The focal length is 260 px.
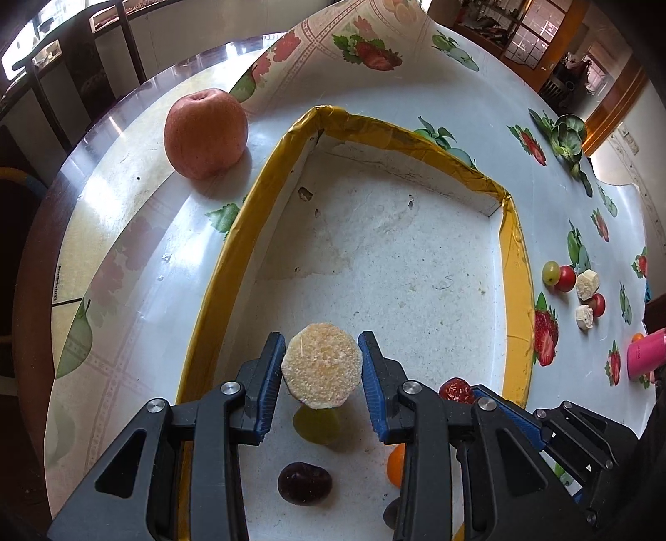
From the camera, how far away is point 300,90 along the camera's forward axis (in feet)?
0.713

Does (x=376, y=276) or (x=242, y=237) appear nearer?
(x=242, y=237)

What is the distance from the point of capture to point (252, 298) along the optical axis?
0.493 ft

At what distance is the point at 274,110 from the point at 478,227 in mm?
223

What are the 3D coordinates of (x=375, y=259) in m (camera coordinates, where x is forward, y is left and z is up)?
(0.172, -0.038, 0.009)

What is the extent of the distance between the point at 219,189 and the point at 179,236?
0.158ft

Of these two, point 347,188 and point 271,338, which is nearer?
point 271,338

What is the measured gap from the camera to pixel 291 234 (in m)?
0.169

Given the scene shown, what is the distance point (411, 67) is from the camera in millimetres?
235

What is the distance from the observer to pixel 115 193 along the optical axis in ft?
0.671

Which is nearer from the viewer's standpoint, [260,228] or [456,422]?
[456,422]

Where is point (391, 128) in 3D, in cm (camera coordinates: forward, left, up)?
(16.8, -5.4, 11.0)

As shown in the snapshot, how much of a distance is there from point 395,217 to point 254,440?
0.172 metres

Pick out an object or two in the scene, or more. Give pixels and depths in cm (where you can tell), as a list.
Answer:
- large apple (204, 133): 14.4 cm
- small orange (394, 460): 10.9 cm
- yellow-rimmed tray (220, 266): 10.6 cm
- dark plum (304, 482): 9.7 cm
- pink bottle (647, 357)
- green grape (316, 424): 11.3 cm

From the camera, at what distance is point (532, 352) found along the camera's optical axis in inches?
4.69

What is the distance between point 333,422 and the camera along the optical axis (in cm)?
11.6

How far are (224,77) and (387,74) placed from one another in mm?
253

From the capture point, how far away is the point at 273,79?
8.10 inches
